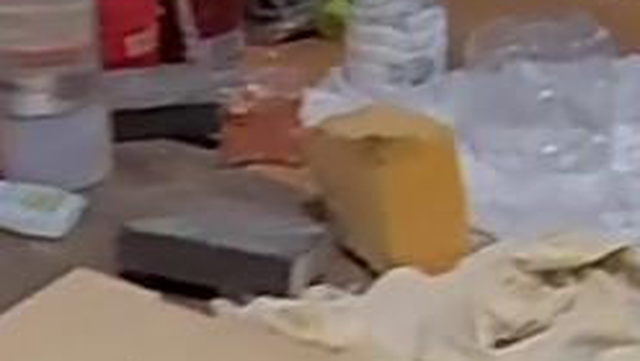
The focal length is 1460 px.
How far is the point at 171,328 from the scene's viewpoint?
0.709 metres

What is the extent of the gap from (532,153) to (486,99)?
0.342 feet

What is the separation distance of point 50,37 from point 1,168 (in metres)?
0.095

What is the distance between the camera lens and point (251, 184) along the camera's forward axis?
0.868 metres

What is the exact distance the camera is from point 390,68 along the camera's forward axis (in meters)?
0.956

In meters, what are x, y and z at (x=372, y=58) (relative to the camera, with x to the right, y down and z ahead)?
(0.034, -0.079, 0.949)

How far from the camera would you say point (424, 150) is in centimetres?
76.1

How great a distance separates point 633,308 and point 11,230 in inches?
13.42

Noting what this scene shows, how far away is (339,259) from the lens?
0.781 metres

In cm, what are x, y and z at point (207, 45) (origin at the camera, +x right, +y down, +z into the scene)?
(-8.1, -9.7, 104.8)

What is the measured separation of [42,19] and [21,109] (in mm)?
62

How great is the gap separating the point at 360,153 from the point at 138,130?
227mm

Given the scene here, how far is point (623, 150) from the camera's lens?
0.915 m

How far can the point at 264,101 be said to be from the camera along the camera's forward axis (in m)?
0.932

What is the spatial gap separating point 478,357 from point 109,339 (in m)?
0.172

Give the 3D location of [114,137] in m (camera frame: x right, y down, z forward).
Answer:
(-0.129, -0.027, 0.917)

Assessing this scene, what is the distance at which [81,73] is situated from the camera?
876 mm

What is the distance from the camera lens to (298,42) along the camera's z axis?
1.084m
